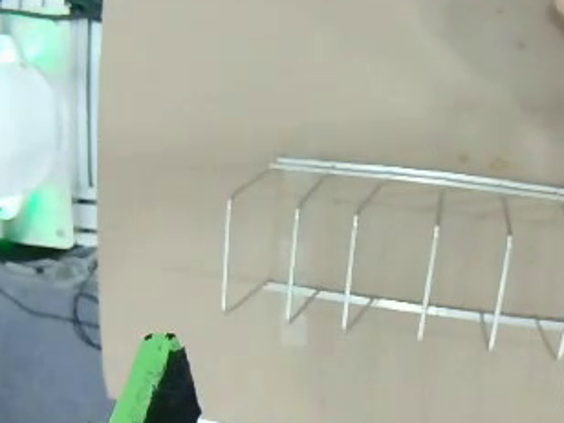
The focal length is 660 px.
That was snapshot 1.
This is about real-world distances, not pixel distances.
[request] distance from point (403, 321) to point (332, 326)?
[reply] It's about 5.0 cm.
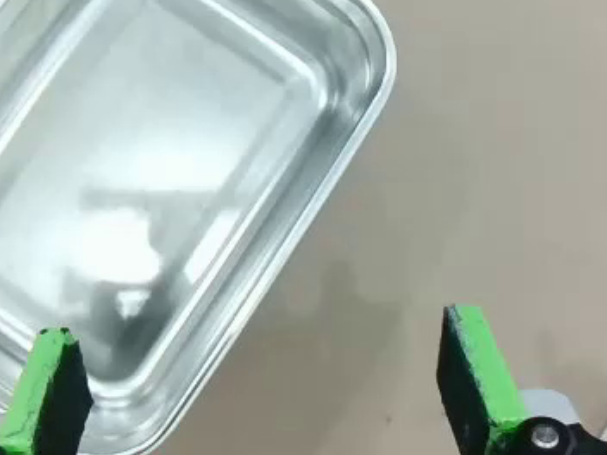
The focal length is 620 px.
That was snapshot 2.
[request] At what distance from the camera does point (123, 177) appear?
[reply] 23.8 cm or so.
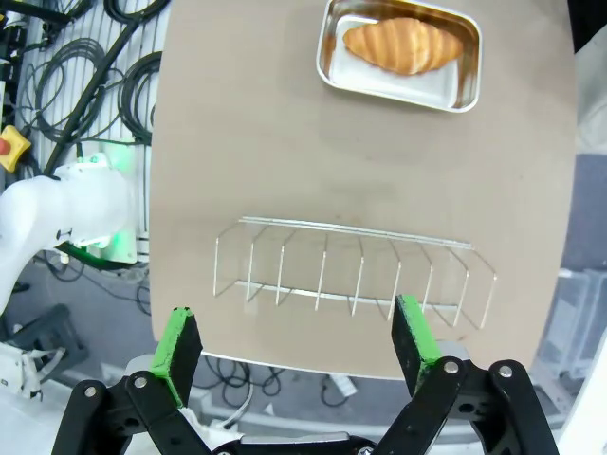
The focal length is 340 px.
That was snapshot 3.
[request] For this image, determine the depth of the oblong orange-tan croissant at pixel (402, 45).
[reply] Somewhere near 33.8 cm.
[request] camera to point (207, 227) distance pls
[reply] Close to 44.4 cm.
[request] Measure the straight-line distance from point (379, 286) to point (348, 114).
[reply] Around 22.0 cm, point to point.
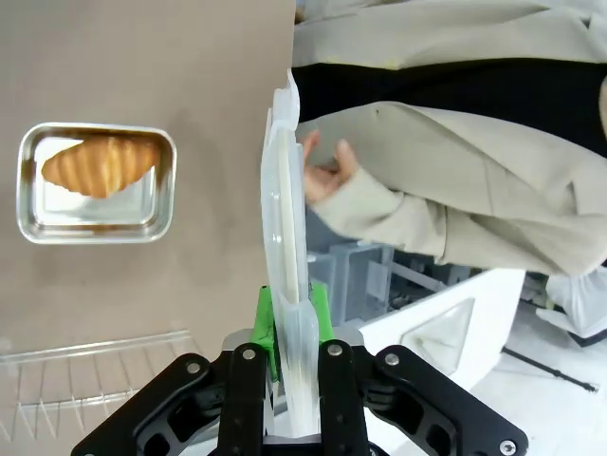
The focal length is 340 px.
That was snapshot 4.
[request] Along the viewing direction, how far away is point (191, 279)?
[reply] Approximately 46.6 cm.
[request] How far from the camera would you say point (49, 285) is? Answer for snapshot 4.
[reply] About 34.7 cm.
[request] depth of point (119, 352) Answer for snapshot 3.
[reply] That's 152.8 cm.
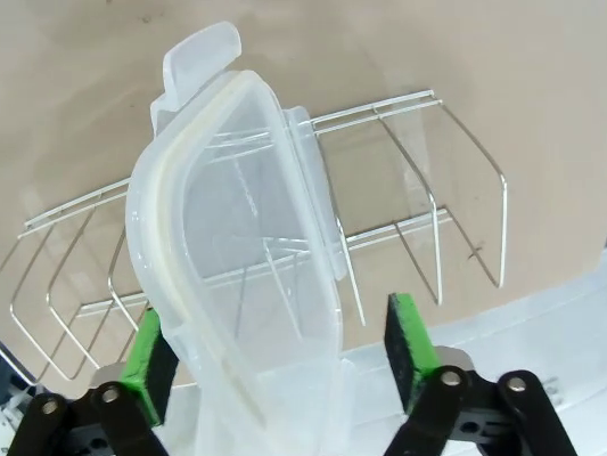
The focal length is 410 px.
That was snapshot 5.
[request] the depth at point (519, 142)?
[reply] That's 25.4 cm.
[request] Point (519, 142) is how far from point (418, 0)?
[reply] Estimated: 12.0 cm.
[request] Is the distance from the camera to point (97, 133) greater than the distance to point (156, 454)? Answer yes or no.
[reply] yes
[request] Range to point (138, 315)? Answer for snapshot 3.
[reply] 147.8 cm.
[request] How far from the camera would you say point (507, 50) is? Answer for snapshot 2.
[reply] Somewhere near 27.9 cm.
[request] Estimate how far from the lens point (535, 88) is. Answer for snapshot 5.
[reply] Close to 23.3 cm.
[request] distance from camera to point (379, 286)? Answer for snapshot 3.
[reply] Point (379, 286) sits about 43.2 cm away.
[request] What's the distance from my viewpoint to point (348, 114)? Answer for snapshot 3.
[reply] 40.1 cm from the camera.
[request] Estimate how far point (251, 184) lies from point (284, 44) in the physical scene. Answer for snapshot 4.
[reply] Looks like 22.3 cm.
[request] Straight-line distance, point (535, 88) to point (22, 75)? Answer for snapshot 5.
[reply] Roughly 32.9 cm in a straight line.
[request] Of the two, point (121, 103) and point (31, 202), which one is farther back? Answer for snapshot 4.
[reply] That's point (121, 103).
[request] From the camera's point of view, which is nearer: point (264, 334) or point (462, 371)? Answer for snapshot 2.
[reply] point (462, 371)
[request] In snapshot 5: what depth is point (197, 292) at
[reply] Estimated at 10.8 cm.
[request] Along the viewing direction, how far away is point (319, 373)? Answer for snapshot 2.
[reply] Point (319, 373) sits about 25.5 cm away.
